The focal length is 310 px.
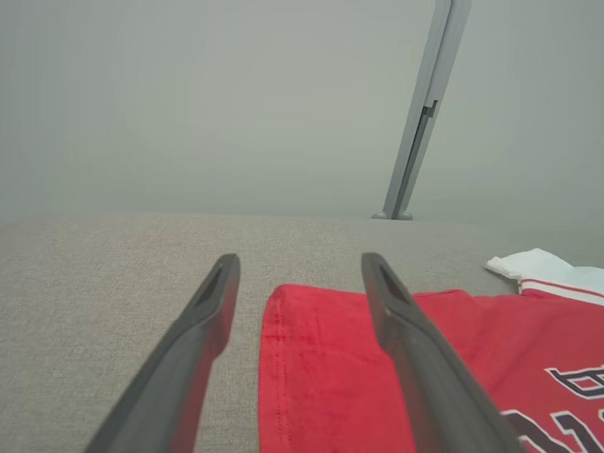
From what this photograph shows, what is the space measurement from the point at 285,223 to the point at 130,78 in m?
0.443

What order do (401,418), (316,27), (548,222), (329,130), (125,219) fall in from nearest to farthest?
(401,418) → (125,219) → (316,27) → (329,130) → (548,222)

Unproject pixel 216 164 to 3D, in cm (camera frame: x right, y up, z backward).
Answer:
(-18.5, 13.6, -68.1)

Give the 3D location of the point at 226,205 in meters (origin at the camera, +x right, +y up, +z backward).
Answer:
(-0.175, 0.050, -0.729)

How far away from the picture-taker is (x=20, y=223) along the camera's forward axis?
380mm

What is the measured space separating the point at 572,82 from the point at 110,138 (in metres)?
1.002

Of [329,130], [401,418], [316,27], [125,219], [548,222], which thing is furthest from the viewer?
[548,222]

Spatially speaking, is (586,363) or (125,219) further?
(125,219)

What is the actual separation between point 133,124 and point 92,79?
0.101m

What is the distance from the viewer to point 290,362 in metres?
0.213

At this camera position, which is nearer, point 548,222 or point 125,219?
point 125,219

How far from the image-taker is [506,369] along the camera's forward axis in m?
0.220

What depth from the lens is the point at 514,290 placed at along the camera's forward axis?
313 millimetres

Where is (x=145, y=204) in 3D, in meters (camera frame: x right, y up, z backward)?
(-0.358, 0.050, -0.710)

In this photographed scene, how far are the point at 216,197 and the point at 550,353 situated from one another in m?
0.649

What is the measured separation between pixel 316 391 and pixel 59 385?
0.549 ft

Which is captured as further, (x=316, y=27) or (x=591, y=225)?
(x=591, y=225)

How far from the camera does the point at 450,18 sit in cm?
59.0

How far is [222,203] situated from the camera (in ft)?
2.383

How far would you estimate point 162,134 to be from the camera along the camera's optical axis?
2.098 ft

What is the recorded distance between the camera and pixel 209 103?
61.9cm

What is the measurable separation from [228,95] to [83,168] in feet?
1.152

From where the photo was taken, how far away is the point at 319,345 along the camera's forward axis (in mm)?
225
